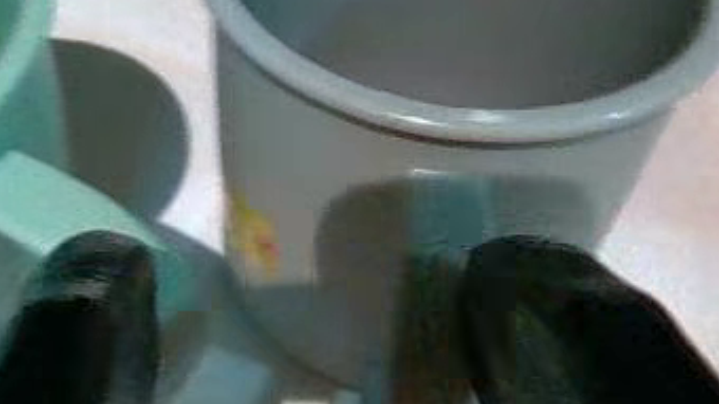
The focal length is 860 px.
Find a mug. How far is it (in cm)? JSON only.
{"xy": [468, 17], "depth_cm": 17.7}
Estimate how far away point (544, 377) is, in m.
0.077
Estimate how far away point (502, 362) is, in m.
0.090
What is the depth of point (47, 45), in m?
0.125
